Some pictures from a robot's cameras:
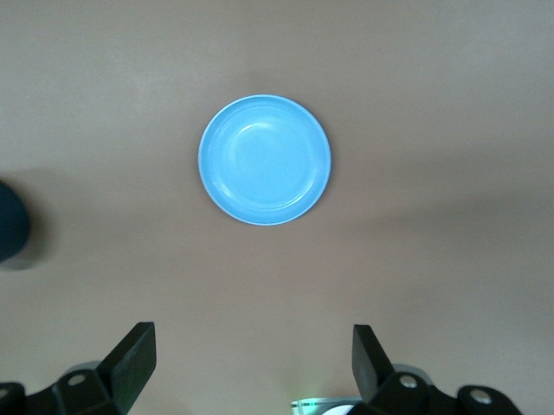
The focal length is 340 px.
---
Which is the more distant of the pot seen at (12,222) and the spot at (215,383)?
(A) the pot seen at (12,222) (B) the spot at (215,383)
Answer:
B
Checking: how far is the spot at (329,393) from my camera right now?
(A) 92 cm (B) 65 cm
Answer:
B
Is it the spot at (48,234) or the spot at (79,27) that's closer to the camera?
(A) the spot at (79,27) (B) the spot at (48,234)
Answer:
A
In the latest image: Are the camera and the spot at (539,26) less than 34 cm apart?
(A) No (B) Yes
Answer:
A
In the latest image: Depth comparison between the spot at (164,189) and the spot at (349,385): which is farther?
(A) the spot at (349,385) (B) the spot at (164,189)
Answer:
A
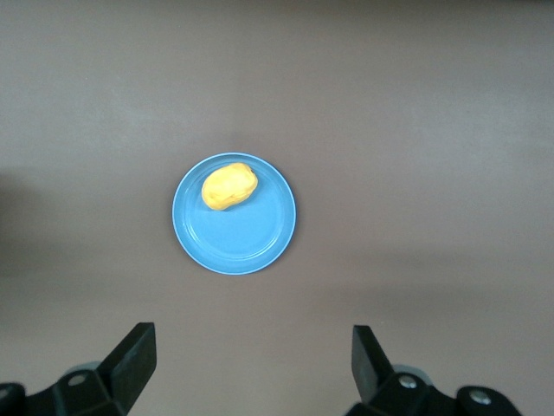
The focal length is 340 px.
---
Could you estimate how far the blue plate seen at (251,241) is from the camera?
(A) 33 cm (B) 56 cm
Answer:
B
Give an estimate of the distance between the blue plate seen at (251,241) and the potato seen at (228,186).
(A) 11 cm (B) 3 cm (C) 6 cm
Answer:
A
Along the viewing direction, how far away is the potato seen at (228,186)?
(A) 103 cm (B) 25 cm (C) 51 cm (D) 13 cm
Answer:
C
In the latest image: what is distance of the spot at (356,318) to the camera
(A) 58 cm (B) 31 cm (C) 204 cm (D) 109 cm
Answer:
A
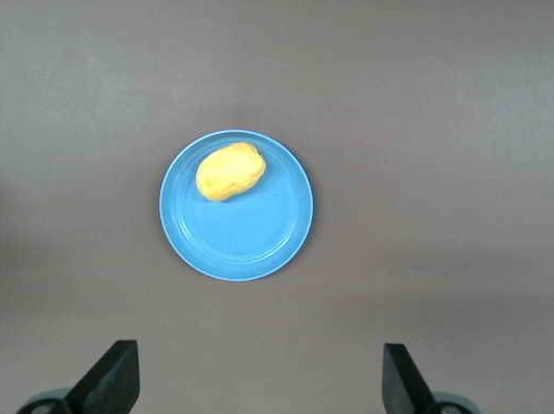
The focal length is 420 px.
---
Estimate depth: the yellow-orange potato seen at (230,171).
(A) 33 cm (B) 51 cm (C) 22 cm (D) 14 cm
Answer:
B
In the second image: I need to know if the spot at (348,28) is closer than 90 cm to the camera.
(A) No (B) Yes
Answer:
B
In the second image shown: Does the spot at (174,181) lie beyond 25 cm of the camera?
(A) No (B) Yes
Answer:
B
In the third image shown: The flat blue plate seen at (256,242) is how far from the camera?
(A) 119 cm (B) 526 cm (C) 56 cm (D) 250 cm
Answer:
C
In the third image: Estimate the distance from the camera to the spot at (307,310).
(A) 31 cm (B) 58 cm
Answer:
B
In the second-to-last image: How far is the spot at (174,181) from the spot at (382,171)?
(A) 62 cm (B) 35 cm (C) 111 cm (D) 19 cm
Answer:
B
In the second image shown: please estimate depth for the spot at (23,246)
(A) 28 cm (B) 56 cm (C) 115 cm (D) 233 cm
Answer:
B
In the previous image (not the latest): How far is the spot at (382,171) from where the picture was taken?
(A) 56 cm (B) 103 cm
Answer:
A
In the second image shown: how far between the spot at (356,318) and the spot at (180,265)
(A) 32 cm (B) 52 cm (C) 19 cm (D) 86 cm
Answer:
A
